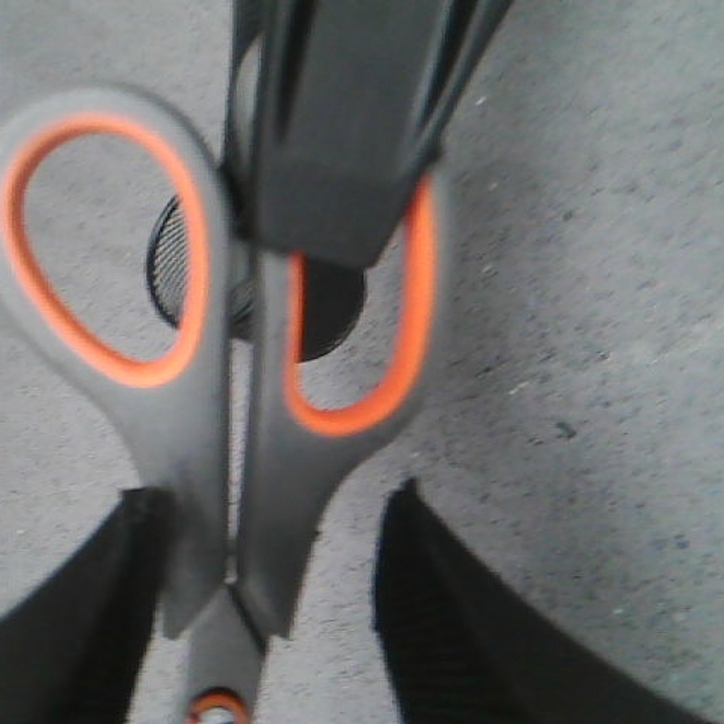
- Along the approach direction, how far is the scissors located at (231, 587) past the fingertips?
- Approx. 0.6 cm.
